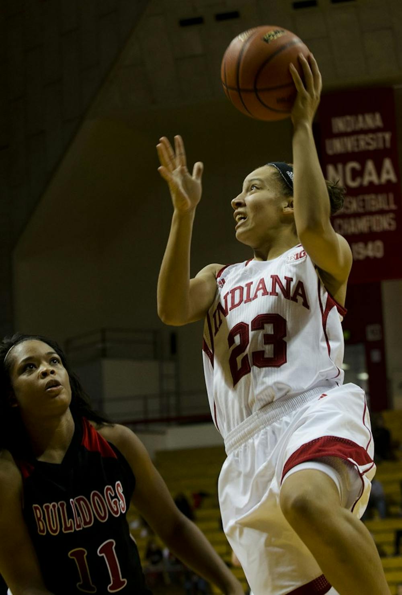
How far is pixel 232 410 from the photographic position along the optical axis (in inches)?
125

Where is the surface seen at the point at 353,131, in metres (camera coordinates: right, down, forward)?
(1.94, -2.12, 11.27)

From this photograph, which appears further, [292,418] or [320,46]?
[320,46]

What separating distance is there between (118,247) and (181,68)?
5.34 meters

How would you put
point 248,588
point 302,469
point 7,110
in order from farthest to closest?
point 7,110 > point 248,588 > point 302,469

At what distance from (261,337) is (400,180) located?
12.4 meters

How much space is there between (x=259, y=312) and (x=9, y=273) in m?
12.7

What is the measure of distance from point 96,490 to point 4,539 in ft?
1.12

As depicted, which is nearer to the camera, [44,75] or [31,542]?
[31,542]

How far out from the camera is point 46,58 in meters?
14.0

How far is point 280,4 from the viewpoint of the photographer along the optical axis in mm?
11953

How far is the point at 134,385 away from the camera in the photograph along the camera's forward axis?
1542 centimetres

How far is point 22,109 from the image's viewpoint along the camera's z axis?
14430 millimetres

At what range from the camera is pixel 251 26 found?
482 inches

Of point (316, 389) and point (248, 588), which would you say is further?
point (248, 588)

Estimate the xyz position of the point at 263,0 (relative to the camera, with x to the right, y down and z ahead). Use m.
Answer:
(0.86, -4.04, 12.02)

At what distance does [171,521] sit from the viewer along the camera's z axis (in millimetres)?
3076

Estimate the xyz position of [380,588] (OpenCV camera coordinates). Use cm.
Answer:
(52, 84, 256)

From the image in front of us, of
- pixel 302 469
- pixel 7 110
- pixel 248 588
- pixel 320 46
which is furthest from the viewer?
pixel 7 110

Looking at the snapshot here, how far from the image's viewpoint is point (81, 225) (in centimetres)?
1659

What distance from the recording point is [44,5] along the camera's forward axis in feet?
46.4

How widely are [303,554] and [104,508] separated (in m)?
0.69

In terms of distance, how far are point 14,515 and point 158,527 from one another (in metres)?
0.52
